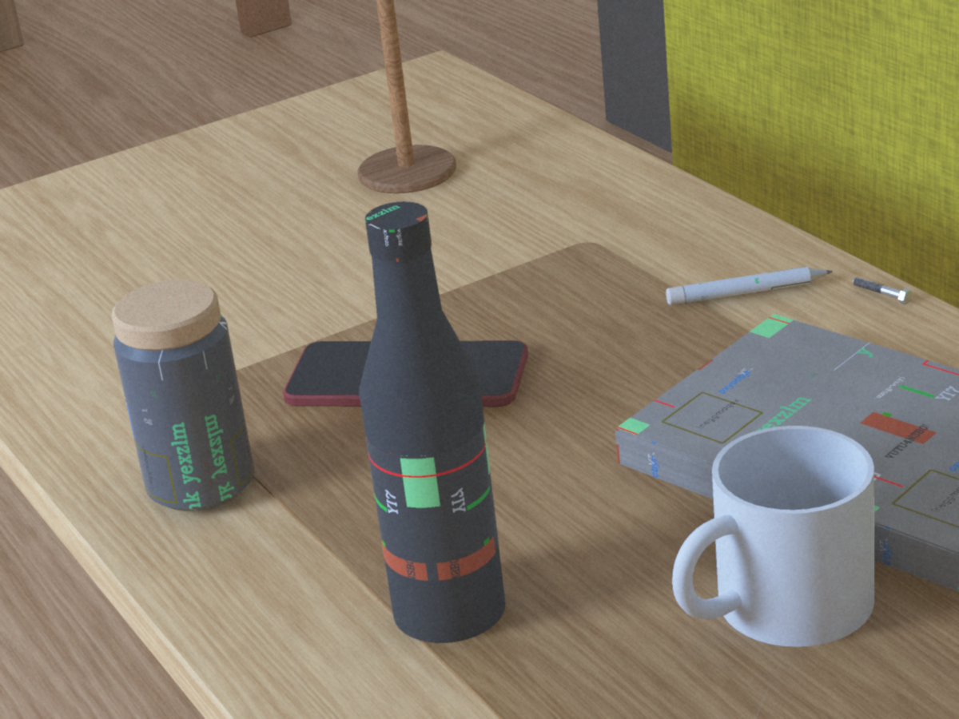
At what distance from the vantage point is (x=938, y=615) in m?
1.00

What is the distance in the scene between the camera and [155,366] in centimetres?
109.9

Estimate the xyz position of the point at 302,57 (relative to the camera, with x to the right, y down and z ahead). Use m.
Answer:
(-0.370, -0.632, 4.134)

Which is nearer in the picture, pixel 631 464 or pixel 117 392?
pixel 631 464

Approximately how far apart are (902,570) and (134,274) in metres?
0.65

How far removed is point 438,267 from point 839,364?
1.108ft

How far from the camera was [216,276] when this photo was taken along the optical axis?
4.673ft

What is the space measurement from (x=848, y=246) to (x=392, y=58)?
1.661ft

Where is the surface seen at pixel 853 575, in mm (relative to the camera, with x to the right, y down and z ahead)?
(185, 107, 979)

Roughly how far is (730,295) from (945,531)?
328mm

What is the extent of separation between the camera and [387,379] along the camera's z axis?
3.132 feet

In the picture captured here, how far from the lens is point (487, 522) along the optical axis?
3.293 feet

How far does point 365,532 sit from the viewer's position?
111.7cm

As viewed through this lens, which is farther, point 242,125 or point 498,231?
point 242,125

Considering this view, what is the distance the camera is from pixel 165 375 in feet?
3.62

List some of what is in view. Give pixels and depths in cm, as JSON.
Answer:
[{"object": "jar", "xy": [182, 395], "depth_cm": 110.9}, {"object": "bottle", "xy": [427, 444], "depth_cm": 96.2}]

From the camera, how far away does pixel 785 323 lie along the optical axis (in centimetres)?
122.8
